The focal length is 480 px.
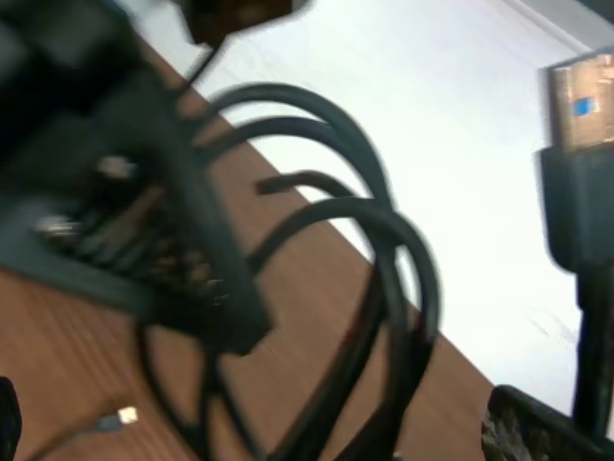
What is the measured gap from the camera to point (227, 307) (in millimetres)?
133

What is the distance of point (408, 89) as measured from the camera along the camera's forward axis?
603 mm

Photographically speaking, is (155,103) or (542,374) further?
(542,374)

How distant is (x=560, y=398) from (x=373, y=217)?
633 mm

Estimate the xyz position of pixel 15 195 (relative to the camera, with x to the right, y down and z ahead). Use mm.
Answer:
(-72, -9, 111)

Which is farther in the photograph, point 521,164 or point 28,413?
point 521,164

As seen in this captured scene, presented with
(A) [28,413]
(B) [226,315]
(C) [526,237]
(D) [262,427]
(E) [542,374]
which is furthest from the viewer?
(E) [542,374]

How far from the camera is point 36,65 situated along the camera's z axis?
9.8 centimetres

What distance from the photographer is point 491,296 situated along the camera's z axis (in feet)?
2.10

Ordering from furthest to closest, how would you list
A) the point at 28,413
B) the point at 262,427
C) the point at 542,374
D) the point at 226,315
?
the point at 542,374
the point at 262,427
the point at 28,413
the point at 226,315

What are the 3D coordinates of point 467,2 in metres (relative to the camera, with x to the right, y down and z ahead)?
(0.170, -0.244, 0.532)

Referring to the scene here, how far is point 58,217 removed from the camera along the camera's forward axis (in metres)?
0.12

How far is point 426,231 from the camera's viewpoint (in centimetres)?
65.8

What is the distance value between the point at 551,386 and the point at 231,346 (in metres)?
0.62

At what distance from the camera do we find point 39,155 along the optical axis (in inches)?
4.41

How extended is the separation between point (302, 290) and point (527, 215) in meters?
0.28

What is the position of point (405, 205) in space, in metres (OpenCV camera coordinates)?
(0.131, -0.034, 0.663)

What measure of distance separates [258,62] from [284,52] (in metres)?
0.05

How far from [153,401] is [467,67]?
48.9cm

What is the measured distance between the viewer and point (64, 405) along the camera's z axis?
0.40m

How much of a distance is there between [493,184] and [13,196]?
22.01 inches

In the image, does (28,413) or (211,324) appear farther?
(28,413)

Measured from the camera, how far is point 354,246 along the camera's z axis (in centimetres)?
73.6
